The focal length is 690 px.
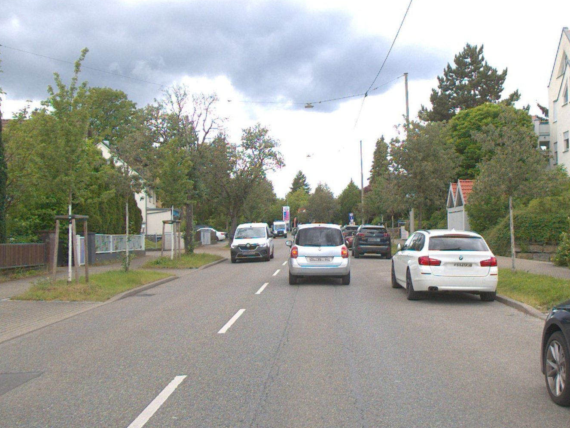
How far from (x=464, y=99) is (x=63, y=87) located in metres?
48.7

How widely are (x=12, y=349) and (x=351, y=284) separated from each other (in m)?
9.70

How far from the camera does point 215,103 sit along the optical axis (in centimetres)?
3555

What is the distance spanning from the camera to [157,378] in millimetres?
7391

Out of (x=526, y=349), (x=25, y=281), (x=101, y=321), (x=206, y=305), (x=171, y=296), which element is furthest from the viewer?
(x=25, y=281)

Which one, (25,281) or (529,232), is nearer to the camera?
(25,281)

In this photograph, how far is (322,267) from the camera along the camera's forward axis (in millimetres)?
17594

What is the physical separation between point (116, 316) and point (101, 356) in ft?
14.8

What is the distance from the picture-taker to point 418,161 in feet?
110

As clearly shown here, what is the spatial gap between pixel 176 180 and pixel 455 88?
4044 cm

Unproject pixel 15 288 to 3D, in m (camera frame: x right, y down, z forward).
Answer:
(-7.13, 1.88, 18.84)

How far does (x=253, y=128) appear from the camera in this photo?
53910 millimetres

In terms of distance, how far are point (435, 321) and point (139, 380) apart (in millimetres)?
5685

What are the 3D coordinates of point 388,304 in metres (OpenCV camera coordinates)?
(2.09, 1.74, 13.94)

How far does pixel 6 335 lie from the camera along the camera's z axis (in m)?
11.2

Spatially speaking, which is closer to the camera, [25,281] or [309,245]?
[309,245]

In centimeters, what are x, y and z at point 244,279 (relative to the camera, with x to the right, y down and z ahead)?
(-127, 196, 2183)

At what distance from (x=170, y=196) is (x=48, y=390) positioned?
23152 mm

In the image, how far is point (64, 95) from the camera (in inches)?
688

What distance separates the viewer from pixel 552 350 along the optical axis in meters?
6.30

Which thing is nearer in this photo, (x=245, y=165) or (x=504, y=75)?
(x=245, y=165)

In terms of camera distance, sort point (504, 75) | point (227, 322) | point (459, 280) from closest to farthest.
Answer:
1. point (227, 322)
2. point (459, 280)
3. point (504, 75)

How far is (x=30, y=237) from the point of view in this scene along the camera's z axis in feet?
75.6
